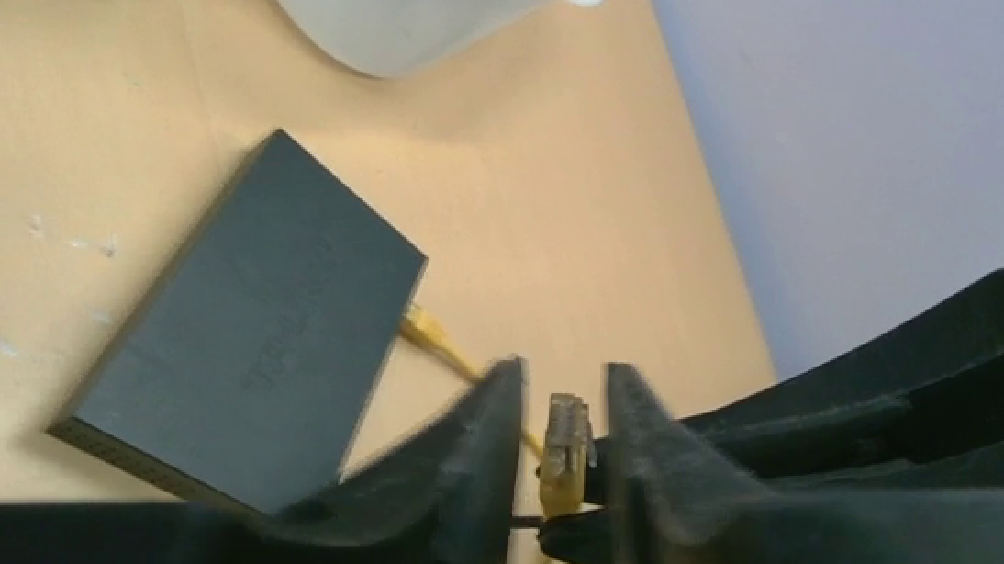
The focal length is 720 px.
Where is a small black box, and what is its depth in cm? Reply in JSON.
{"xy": [230, 392], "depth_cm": 27.4}
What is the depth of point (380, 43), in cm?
37.7
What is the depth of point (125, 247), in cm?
28.2
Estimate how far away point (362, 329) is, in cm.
33.4
